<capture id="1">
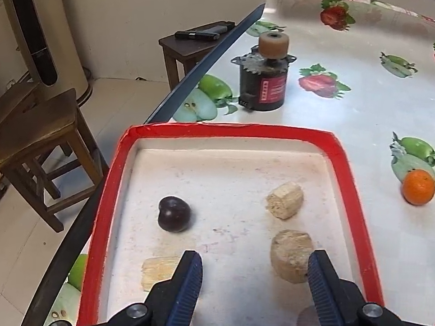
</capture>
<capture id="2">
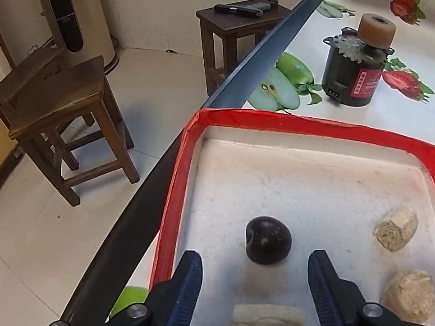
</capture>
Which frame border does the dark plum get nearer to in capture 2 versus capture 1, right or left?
right
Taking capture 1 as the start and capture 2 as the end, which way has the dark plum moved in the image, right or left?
right
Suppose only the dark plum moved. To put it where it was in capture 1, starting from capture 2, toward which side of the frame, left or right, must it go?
left
